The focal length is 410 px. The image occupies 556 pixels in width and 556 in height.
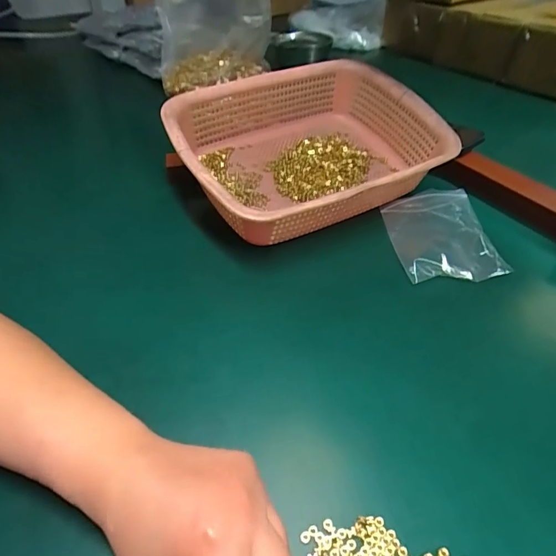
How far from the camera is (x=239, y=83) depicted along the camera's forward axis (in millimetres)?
488

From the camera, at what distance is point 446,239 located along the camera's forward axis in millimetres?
423

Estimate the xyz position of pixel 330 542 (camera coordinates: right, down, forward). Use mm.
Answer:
(29, 149, 232)

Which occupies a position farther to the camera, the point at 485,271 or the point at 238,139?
the point at 238,139

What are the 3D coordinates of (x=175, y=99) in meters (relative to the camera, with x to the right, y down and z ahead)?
(-0.116, -0.202, 0.468)

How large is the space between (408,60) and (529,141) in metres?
0.30

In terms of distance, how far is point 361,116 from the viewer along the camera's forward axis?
0.59m

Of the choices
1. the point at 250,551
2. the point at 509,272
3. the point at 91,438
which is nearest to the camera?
the point at 250,551

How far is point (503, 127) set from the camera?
0.85 metres

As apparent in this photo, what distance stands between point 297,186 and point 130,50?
2.146 ft

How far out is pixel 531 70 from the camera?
0.77 metres

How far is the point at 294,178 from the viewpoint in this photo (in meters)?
0.51

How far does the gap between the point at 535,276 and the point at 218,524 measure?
353 millimetres

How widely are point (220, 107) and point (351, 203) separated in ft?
0.66

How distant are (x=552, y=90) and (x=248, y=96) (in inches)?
24.35

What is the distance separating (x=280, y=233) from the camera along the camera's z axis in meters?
0.42

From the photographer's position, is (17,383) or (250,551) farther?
(17,383)

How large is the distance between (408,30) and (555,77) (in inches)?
15.77

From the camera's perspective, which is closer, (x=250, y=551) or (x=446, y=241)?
(x=250, y=551)

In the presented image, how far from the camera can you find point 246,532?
0.19m

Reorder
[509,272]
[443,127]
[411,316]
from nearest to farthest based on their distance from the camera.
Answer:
[509,272] < [411,316] < [443,127]

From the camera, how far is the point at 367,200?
0.45m

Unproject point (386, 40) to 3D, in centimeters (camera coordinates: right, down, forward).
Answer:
(26.6, -58.4, 101.4)
